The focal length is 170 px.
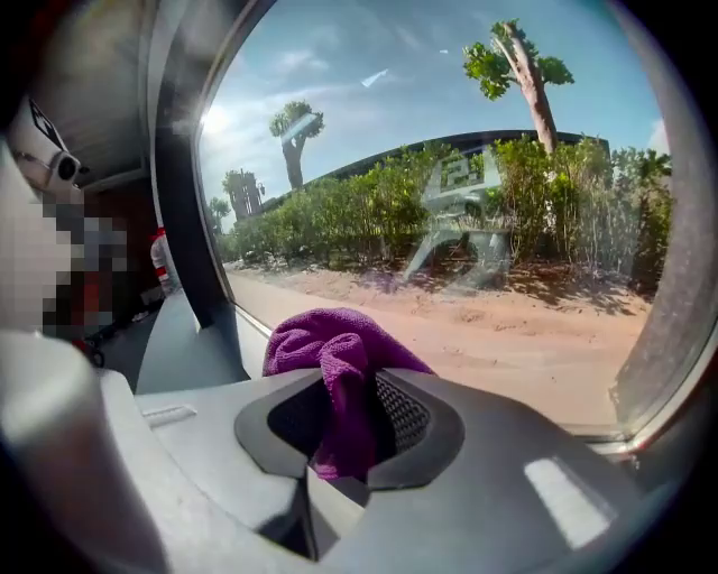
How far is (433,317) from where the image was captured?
21.58 inches

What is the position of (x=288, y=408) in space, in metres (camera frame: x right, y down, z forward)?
(-0.029, 0.055, 0.061)

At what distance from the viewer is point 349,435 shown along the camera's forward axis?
8.3 centimetres

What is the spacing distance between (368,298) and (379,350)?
701 millimetres

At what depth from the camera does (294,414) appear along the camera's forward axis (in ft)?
0.209

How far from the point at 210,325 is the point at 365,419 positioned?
0.595m

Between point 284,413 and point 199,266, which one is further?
point 199,266

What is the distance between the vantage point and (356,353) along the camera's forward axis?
0.094 metres

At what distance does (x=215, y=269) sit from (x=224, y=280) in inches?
1.84

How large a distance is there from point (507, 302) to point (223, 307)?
102.8 centimetres

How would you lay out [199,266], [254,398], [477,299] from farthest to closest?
[477,299] → [199,266] → [254,398]

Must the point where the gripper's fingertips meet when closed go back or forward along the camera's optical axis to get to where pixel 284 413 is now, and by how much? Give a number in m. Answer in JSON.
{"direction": "back", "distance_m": 0.049}

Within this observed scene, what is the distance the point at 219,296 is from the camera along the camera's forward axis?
0.465m

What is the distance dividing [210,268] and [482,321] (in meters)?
0.879

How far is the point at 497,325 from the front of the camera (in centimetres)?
42.1

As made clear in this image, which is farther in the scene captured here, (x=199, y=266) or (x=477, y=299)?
(x=477, y=299)

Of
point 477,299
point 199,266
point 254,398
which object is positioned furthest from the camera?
point 477,299

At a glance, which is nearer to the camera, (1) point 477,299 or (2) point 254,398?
(2) point 254,398

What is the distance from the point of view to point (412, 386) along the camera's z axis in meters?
0.070

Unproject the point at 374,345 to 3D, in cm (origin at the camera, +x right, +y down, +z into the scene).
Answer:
(1.1, 3.8, 9.7)

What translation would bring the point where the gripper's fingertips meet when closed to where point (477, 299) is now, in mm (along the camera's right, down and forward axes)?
(499, 19, 490)

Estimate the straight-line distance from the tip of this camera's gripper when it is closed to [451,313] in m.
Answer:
0.568

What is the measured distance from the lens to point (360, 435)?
84mm

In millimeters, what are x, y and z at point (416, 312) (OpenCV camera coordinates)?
(230, 113, 608)

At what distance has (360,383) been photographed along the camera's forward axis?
90mm

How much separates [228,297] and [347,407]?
1.890ft

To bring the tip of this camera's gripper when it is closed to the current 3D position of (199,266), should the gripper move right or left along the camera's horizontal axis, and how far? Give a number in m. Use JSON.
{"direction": "left", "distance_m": 0.471}
